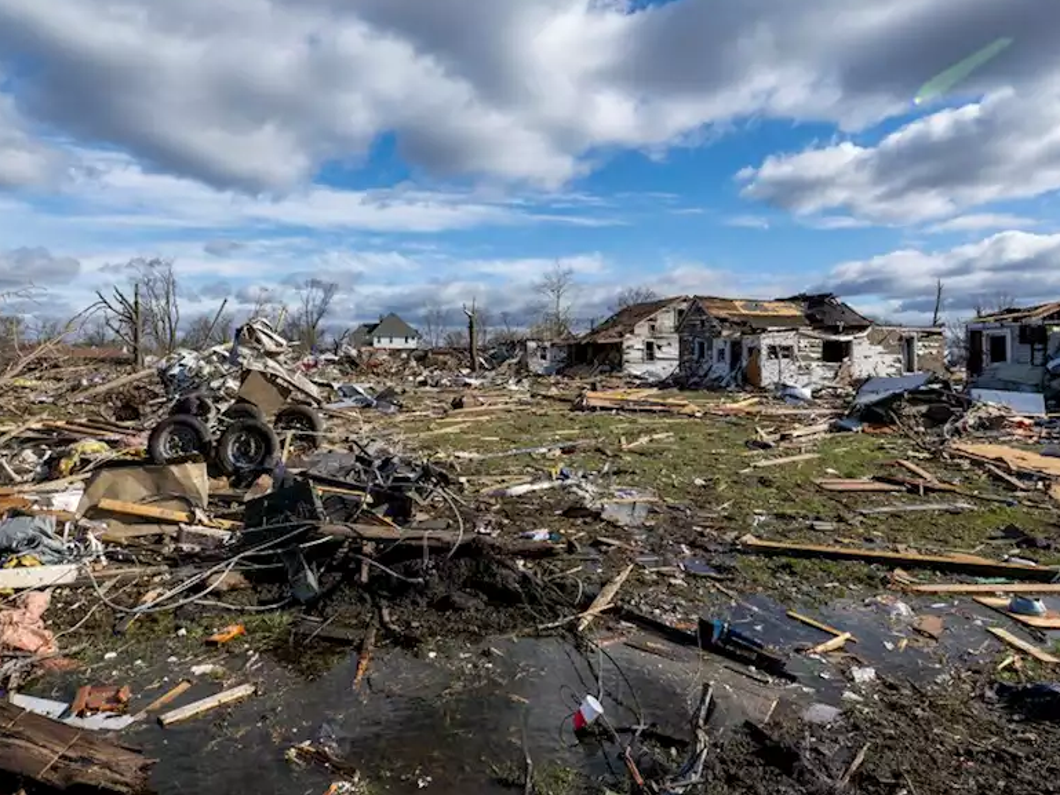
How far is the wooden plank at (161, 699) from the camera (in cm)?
471.5
